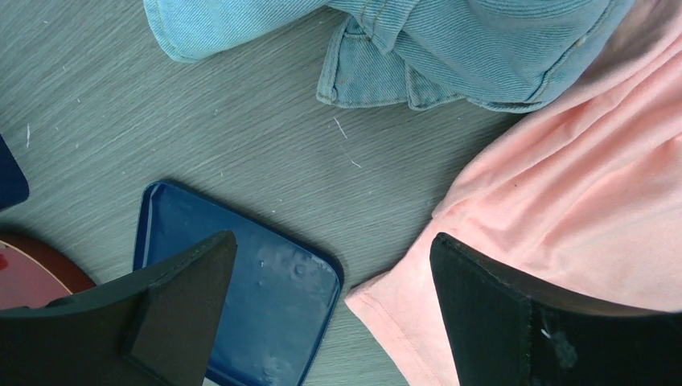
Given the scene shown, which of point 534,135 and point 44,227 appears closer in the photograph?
point 534,135

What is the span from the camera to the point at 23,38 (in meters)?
0.293

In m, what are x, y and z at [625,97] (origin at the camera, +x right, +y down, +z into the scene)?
(0.141, -0.049, 0.168)

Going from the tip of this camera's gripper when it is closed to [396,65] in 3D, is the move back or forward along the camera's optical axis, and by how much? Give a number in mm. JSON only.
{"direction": "forward", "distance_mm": 36}

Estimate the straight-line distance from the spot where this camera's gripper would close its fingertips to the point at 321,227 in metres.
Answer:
0.115

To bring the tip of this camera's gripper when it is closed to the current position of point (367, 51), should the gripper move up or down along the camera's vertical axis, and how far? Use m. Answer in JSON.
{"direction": "up", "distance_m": 0.094}

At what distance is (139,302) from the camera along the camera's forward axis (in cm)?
7.8

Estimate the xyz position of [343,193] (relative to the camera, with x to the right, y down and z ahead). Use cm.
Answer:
(0.4, -0.3, 25.0)

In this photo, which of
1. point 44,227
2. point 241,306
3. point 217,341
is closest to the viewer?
point 241,306

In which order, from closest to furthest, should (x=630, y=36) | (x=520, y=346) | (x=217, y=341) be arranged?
(x=520, y=346), (x=630, y=36), (x=217, y=341)

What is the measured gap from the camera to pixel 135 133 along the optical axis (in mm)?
290

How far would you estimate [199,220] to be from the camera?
0.294 meters

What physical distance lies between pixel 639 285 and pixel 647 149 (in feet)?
0.280

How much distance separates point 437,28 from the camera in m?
0.135

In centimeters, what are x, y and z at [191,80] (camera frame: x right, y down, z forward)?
(-10.8, -8.7, 25.8)

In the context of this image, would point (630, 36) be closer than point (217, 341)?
Yes

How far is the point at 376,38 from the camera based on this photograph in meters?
0.154

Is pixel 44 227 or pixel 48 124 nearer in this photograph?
pixel 48 124

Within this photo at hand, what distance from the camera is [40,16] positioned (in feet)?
0.922

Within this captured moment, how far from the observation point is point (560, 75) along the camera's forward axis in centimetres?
14.1

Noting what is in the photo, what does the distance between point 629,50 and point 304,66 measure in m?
0.173

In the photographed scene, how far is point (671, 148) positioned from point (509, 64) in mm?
107

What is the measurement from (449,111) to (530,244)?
9.6cm

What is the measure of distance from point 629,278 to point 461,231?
0.327ft

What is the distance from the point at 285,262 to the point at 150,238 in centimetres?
13.7

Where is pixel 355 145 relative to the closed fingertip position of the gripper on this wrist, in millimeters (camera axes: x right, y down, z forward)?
(16, -53, 87)

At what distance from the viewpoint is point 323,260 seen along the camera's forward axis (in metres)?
0.267
